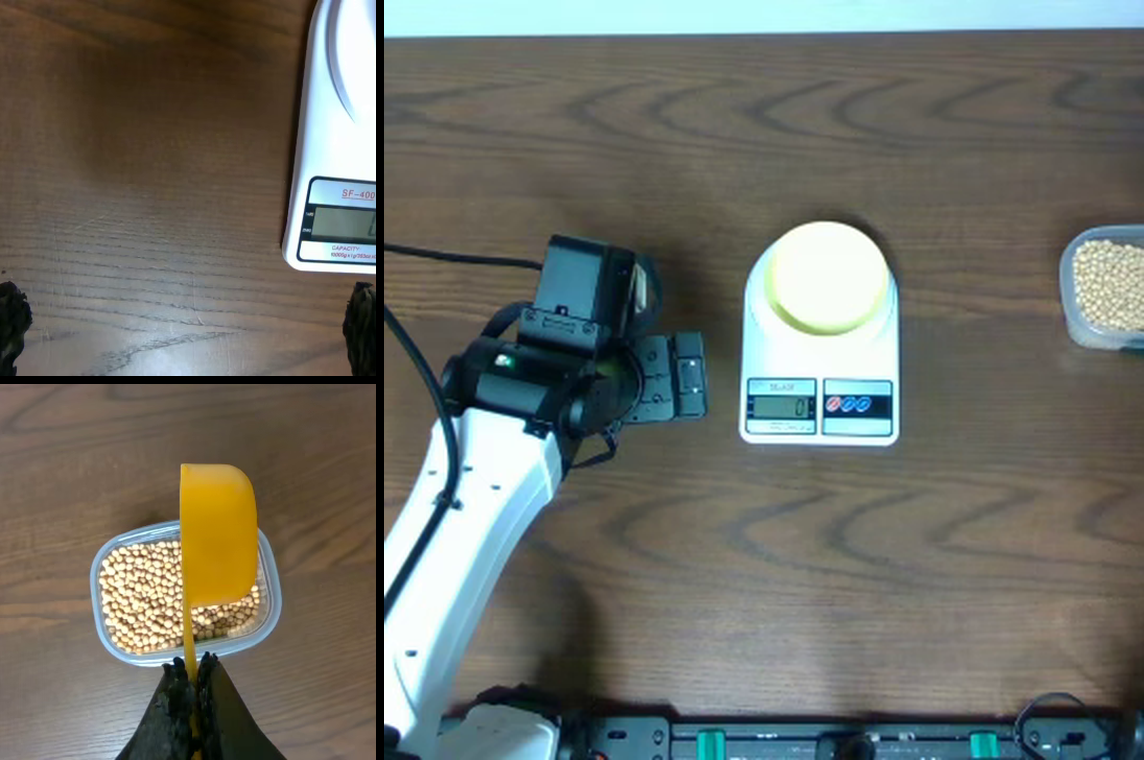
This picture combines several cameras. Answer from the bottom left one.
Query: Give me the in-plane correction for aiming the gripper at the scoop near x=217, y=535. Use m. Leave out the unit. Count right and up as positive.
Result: 0.010, 0.037
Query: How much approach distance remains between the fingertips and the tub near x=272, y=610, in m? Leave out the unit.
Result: 0.171
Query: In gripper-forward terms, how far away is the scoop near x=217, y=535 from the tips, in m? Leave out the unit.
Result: 0.029
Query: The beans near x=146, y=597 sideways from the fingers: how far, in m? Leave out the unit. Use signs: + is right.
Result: -0.035
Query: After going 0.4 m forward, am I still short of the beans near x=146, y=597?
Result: No
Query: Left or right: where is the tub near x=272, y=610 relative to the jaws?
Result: right
